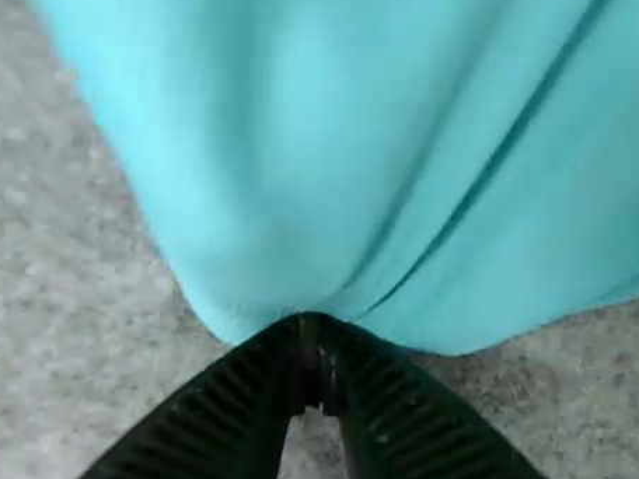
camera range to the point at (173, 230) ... 11.3 cm.
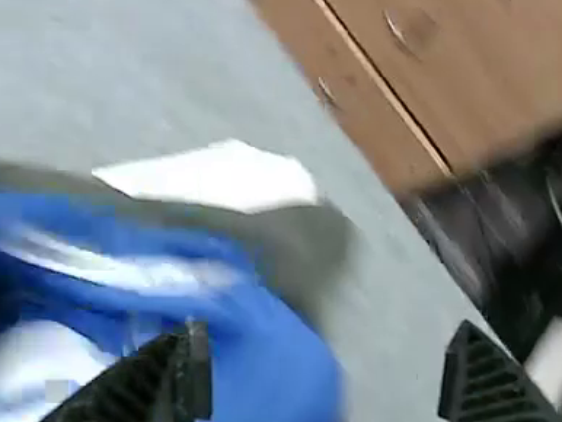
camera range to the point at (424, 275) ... 41.9 cm.
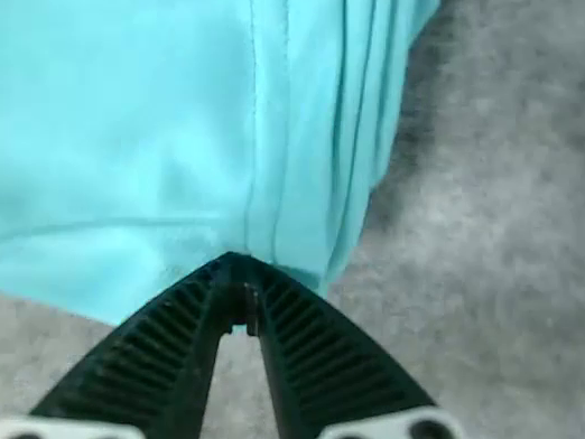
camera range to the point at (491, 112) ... 12.7 cm.
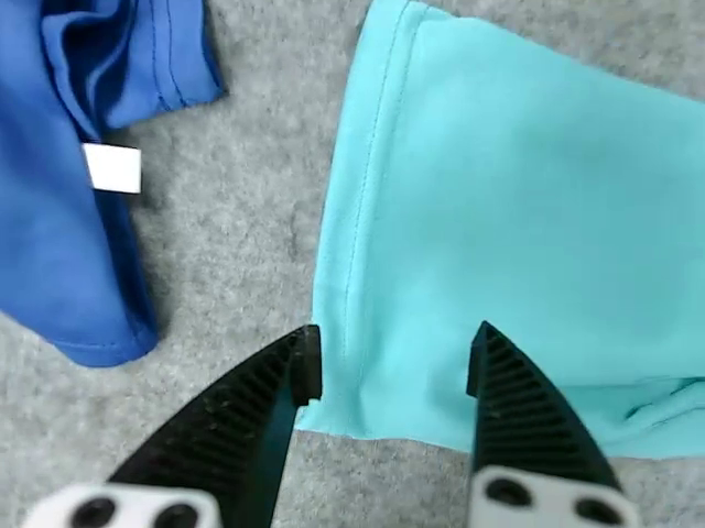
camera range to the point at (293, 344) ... 12.0 cm.
